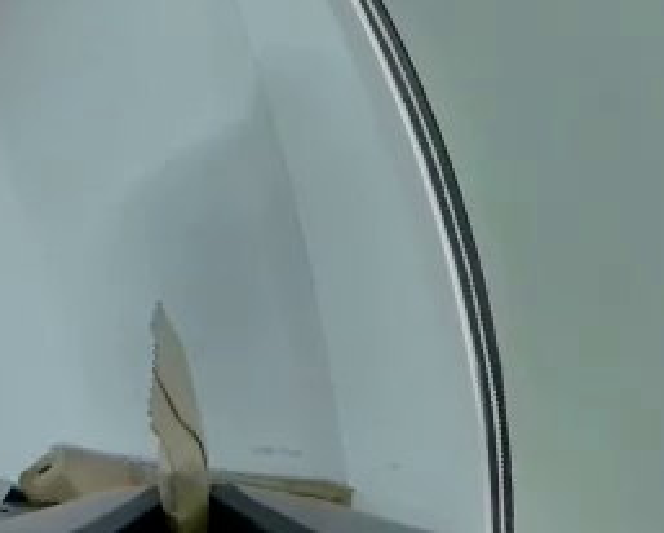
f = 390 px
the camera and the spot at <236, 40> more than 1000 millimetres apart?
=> no
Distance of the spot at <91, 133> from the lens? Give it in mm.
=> 548 millimetres from the camera.
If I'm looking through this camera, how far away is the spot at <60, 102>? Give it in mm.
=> Maybe 601 millimetres.
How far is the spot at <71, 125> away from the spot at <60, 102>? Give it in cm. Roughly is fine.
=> Approximately 8 centimetres.
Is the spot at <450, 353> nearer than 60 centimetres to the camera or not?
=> yes
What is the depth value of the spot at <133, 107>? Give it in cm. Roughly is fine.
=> Roughly 50 centimetres.
